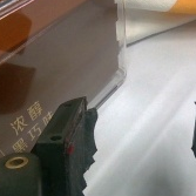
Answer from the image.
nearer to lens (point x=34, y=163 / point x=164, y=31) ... point x=34, y=163
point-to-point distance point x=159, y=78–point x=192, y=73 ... 22 mm
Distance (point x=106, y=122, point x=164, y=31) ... 94 mm
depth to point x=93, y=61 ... 132 mm
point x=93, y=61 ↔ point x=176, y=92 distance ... 56 mm
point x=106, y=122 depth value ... 143 mm
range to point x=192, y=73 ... 161 mm
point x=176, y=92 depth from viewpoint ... 152 mm
